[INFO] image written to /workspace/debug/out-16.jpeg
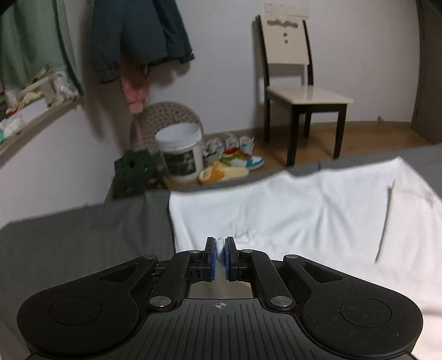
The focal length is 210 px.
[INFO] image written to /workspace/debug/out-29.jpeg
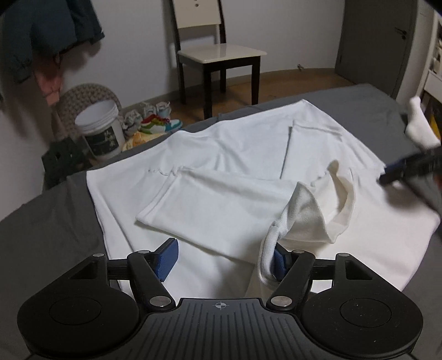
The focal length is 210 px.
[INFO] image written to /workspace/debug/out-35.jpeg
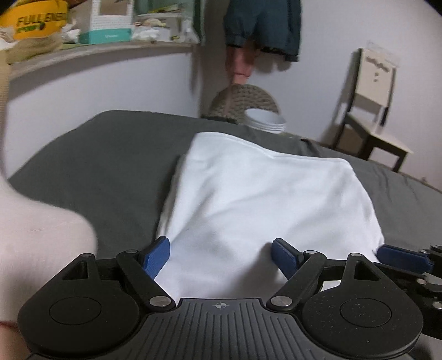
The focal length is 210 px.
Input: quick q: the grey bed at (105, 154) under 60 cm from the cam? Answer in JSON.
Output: {"value": true}
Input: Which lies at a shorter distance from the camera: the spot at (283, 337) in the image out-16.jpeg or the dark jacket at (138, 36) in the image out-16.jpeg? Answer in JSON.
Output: {"value": "spot at (283, 337) in the image out-16.jpeg"}
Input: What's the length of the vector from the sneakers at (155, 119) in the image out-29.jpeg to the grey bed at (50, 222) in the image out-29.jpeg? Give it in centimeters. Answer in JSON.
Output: {"value_cm": 96.0}
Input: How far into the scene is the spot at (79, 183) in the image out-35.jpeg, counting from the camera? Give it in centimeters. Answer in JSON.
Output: {"value_cm": 24.3}
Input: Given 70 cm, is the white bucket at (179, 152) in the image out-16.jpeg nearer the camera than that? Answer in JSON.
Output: {"value": false}
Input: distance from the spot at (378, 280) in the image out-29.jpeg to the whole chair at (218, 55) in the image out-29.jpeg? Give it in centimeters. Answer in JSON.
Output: {"value_cm": 116.4}
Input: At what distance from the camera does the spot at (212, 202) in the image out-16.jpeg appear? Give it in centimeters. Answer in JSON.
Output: {"value_cm": 29.7}
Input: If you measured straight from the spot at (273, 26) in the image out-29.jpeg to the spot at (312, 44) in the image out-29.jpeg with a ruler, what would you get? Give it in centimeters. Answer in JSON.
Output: {"value_cm": 56.1}
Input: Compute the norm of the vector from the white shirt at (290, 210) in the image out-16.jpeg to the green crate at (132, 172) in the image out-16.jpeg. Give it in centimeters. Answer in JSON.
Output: {"value_cm": 80.4}
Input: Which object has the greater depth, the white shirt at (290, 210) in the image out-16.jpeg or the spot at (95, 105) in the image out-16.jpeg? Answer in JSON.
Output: {"value": "spot at (95, 105) in the image out-16.jpeg"}
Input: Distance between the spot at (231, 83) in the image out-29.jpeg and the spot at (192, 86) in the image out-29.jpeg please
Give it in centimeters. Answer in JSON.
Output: {"value_cm": 34.2}
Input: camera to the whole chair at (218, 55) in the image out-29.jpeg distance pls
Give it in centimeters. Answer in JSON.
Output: {"value_cm": 93.1}
